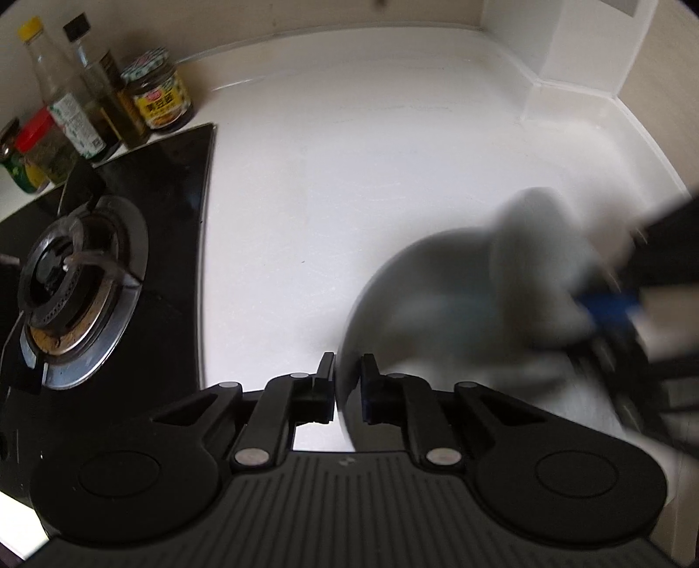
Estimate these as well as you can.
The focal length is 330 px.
How far into the scene is the spot at (x=371, y=255), counting from the camera?
=> 24.4 cm.
For my depth test, please say which of the spot at (x=344, y=375) and the spot at (x=395, y=117) is the farther object.
=> The spot at (x=395, y=117).
Depth to the spot at (x=361, y=256), please.
=> 24.3 cm.
Give the 3D distance separating the spot at (x=305, y=11) and the spot at (x=395, y=117).
=> 18.8 cm.
Could you work out the distance between the spot at (x=361, y=256) and the spot at (x=342, y=541)?
=> 21.3 cm.
Which sits in front relative to the camera, the spot at (x=209, y=325) or the spot at (x=305, y=11)?
=> The spot at (x=209, y=325).
